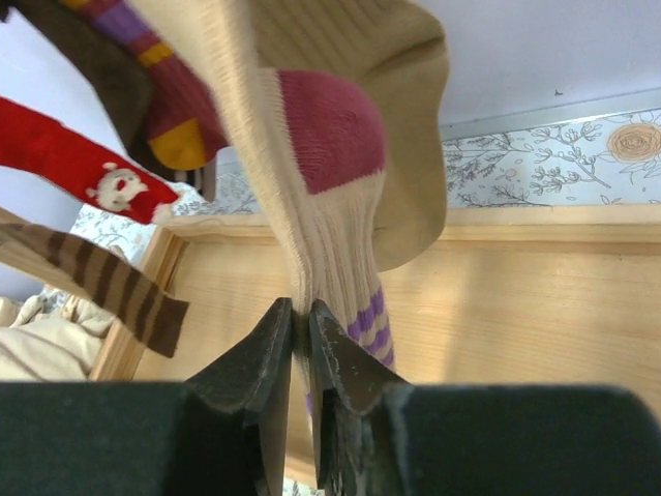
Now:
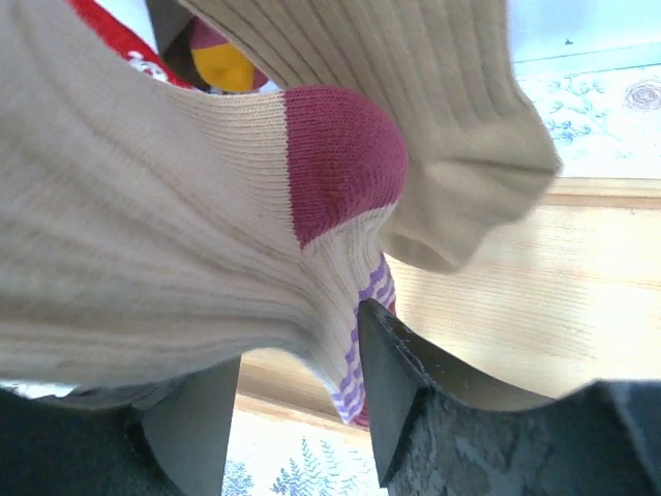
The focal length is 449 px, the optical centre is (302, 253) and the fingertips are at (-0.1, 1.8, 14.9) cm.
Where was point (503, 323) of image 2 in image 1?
[493, 373]
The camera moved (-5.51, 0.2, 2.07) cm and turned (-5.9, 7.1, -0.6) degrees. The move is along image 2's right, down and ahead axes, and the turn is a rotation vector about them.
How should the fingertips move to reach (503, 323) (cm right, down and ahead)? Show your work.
Same point in image 1: (493, 373)
Lens distortion: small
Corrected for the turn = (493, 373) rotated by (5.9, -7.1, 0.6) degrees = (426, 322)
Disparity in x = 426 - 503 = -77 px
Pixels from centre = 426 - 302 = 124 px
Depth = (focal length × move right - pixels from centre × move ahead) / disparity = (449 × (-5.51) - 124 × 2.07) / (-77) = (-2473.99 - 256.68) / (-77) = -2730.67 / (-77) = 35.5 cm
Right of the camera = (x - centre x) × depth / focal length = (503 - 302) × 35.5 / 449 = 15.9 cm
Down from the camera = (y - centre y) × depth / focal length = (323 - 253) × 35.5 / 449 = 5.5 cm
Offset = (right, down, depth) - fingertips = (15.9, 5.5, 35.5) - (-0.1, 1.8, 14.9) = (16.0, 3.7, 20.6) cm
Between the fingers? no
